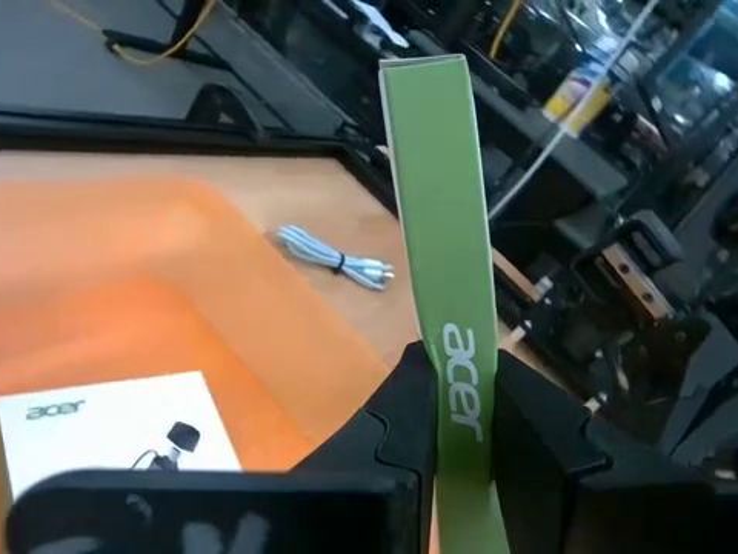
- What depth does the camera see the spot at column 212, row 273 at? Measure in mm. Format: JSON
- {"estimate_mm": 304}
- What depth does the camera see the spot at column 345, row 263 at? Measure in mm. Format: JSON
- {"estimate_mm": 432}
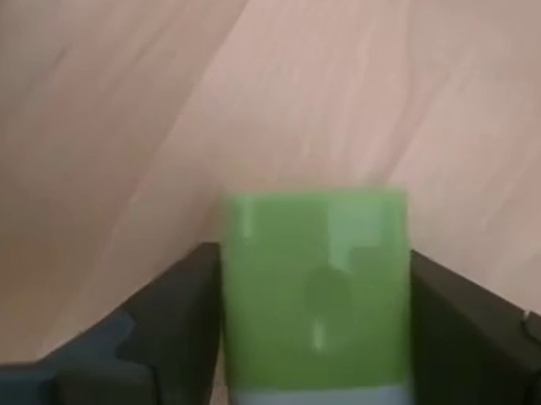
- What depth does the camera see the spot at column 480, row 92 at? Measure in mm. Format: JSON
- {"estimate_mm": 112}
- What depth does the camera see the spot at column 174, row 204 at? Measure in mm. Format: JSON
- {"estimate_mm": 103}
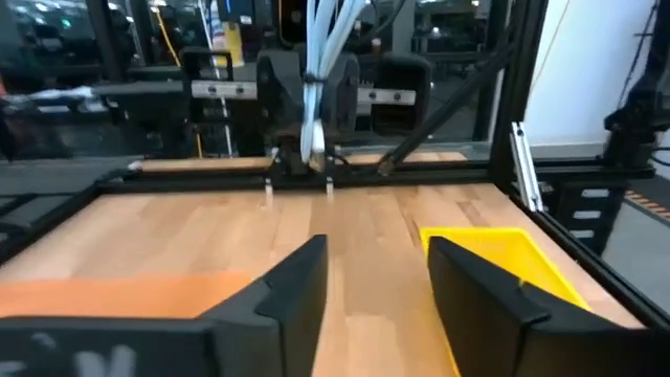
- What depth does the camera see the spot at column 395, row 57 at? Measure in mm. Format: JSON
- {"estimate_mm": 253}
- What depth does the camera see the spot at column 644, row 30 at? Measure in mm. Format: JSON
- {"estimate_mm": 3001}
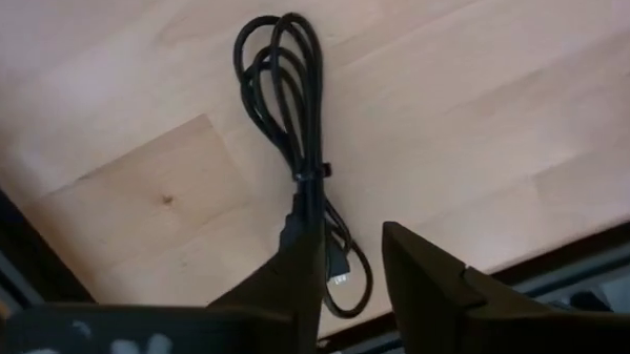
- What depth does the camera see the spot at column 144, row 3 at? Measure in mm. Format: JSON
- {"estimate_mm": 135}
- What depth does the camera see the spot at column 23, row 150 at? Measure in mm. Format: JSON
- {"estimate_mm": 154}
